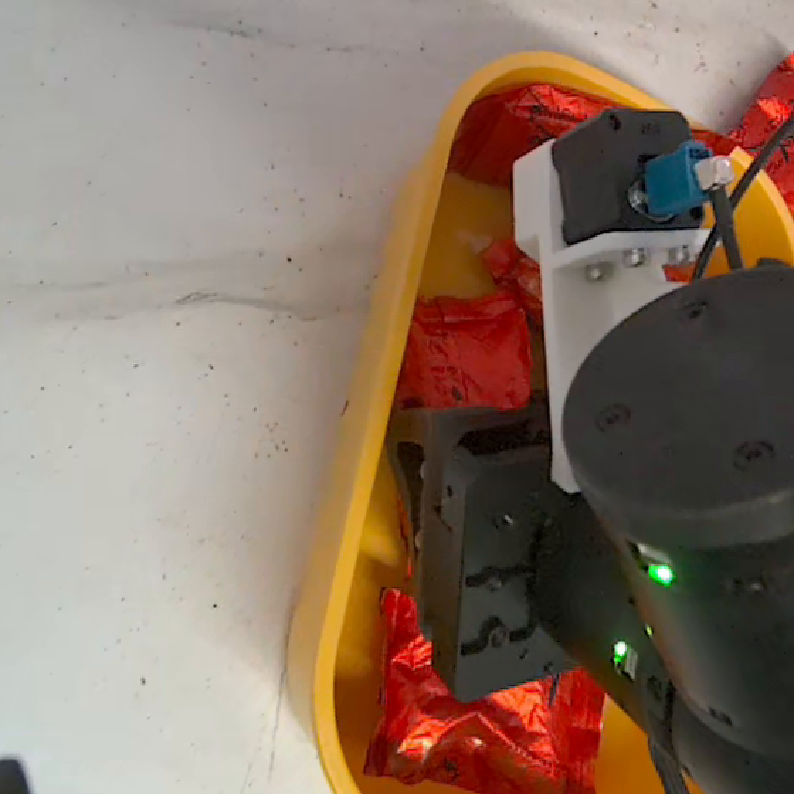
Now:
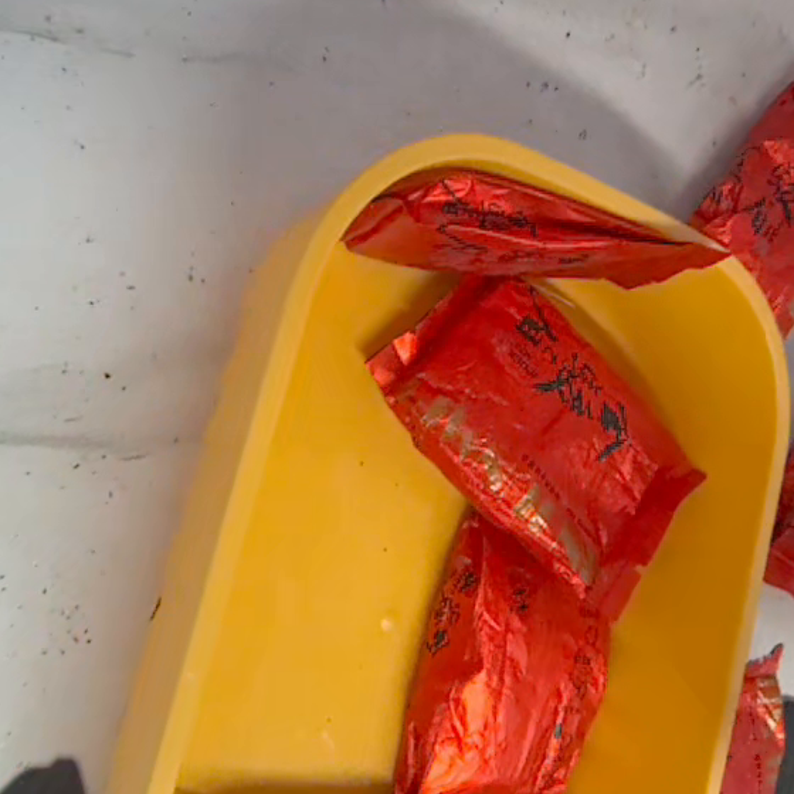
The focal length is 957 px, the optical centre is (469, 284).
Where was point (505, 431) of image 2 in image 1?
hidden
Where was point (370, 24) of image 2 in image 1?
[451, 26]
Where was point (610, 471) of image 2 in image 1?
hidden
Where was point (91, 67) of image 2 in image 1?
[269, 53]
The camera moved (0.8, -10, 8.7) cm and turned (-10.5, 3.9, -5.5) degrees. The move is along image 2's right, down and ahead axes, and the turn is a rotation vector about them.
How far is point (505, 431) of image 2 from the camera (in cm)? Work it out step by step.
Same point in image 1: hidden, so can't triangulate
Depth by eye ≈ 27.3 cm
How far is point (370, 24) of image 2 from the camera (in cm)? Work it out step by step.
Same point in image 1: (451, 26)
Lens distortion: small, but non-square pixels can throw off triangulation
Depth by eye ≈ 28.2 cm
